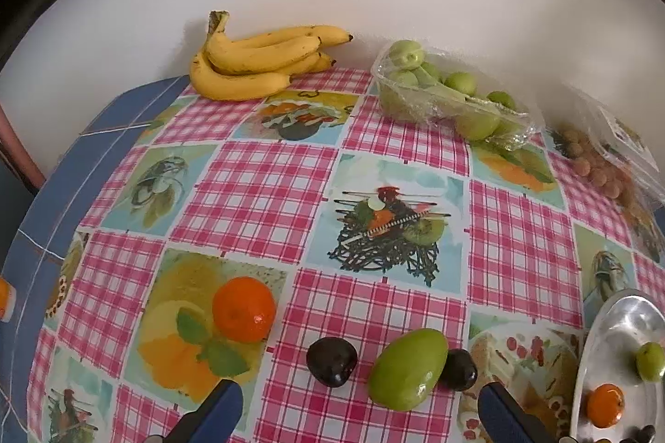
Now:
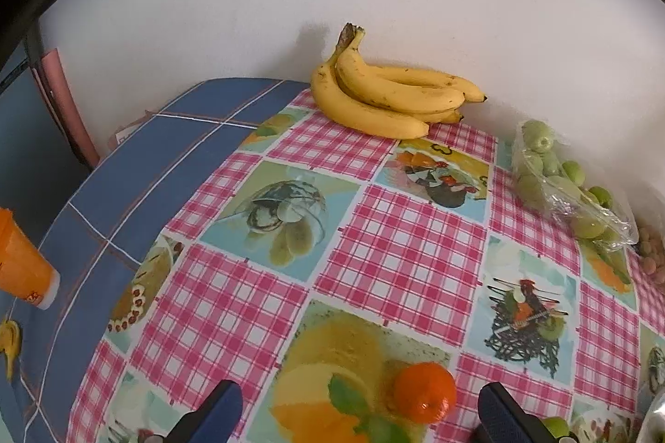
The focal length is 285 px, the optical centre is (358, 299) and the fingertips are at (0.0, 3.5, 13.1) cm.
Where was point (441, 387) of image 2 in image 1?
[241, 297]
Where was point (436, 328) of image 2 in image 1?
[272, 249]
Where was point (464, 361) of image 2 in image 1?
[303, 277]
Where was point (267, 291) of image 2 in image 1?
[138, 251]
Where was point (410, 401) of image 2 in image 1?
[219, 316]
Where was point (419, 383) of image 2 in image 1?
[224, 296]
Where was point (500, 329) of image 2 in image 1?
[348, 239]
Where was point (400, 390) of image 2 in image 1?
[216, 308]
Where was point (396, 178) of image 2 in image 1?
[252, 129]
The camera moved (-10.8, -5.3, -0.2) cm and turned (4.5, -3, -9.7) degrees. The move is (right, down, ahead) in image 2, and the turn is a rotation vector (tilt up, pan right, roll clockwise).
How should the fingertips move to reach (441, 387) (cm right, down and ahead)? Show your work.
Match in image 1: (241, 297)
Lens distortion: small
Without the rotation = (241, 297) rotated by (-4.5, 3, 9.7) degrees = (258, 301)
Parallax in x = 258 - 441 = -183 px
Pixels from centre = 258 - 358 = -100 px
Depth = (focal length × move right - pixels from centre × move ahead) / parallax = (285 × (-10.8) - (-100) × (-0.2)) / (-183) = (-3078 - 20) / (-183) = -3098 / (-183) = 16.9 cm
Right of the camera ≈ 5.2 cm
Down from the camera ≈ 5.6 cm
From the fingertips = (right, down, depth) - fingertips = (5.2, 5.6, 16.9) - (0.0, 3.5, 13.1) = (5.2, 2.1, 3.8) cm
Would closing now pinch that exact spot? no
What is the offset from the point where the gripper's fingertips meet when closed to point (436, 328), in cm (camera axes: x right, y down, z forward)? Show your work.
Match in image 1: (272, 249)
Lens distortion: small
Without the rotation = (272, 249) rotated by (-4.5, 3, 9.7) degrees = (296, 260)
Parallax in x = 296 - 436 = -140 px
Pixels from centre = 296 - 358 = -62 px
Depth = (focal length × move right - pixels from centre × move ahead) / parallax = (285 × (-10.8) - (-62) × (-0.2)) / (-140) = (-3078 - 12.4) / (-140) = -3090.4 / (-140) = 22.1 cm
Right of the camera ≈ 6.3 cm
Down from the camera ≈ 2.4 cm
From the fingertips = (right, down, depth) - fingertips = (6.3, 2.4, 22.1) - (0.0, 3.5, 13.1) = (6.3, -1.1, 9.0) cm
Would closing now pinch that exact spot? no
